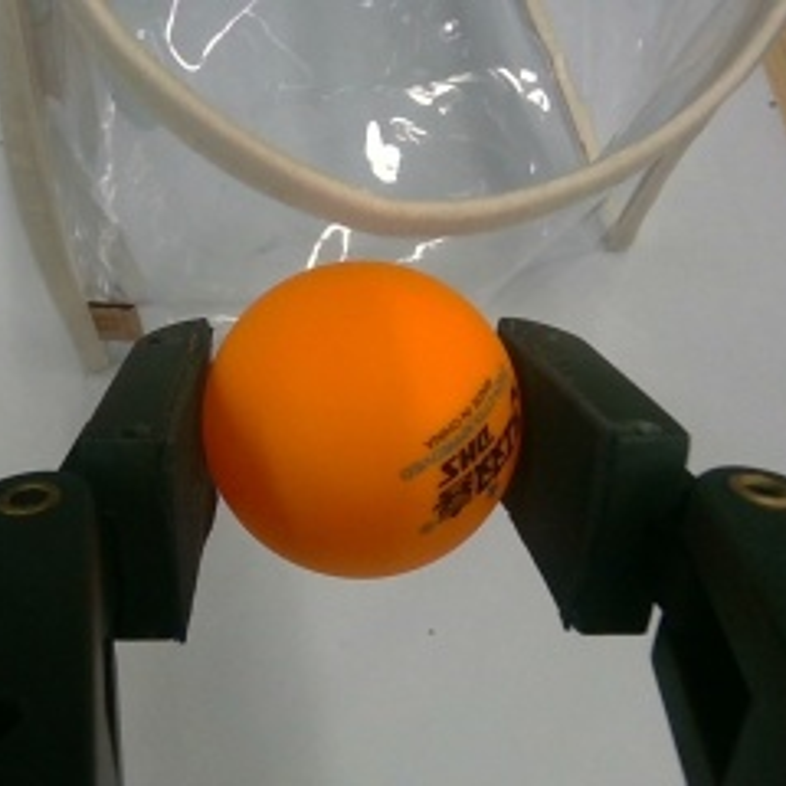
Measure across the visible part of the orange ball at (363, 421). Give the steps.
Actual size ~ 4.2 cm
Edges: (363, 263), (363, 578)
Apparent size = 578 - 263 = 315 px
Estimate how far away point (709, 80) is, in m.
0.109
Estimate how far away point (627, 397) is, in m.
0.082
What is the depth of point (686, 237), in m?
0.318
